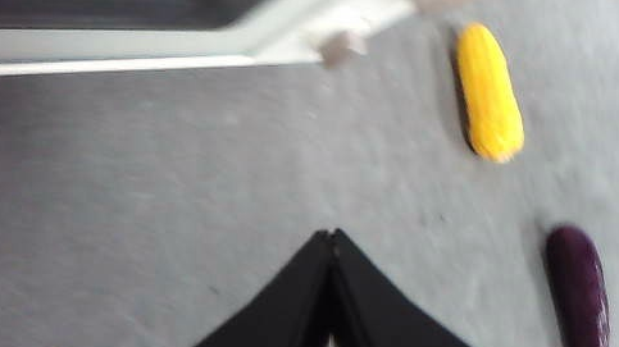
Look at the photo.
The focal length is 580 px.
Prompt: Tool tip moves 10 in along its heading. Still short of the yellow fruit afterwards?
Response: Yes

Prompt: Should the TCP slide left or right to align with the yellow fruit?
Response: right

